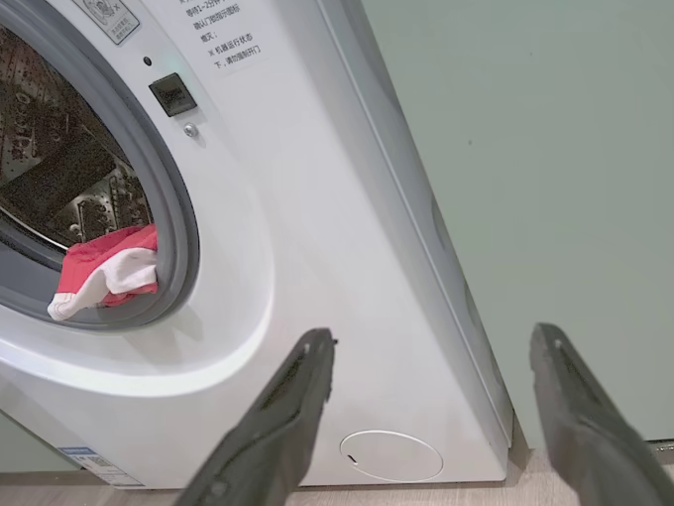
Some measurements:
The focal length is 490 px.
1. Pixel (203, 162) farther than pixel (572, 106) by, in centimeters? Just the number.
11.1
2. Depth ordering question: pixel (665, 270) in front of pixel (360, 380) relative to the camera?
Yep
3. Give me the depth of pixel (94, 263). Report lengths in centimeters. Just the number.
46.5
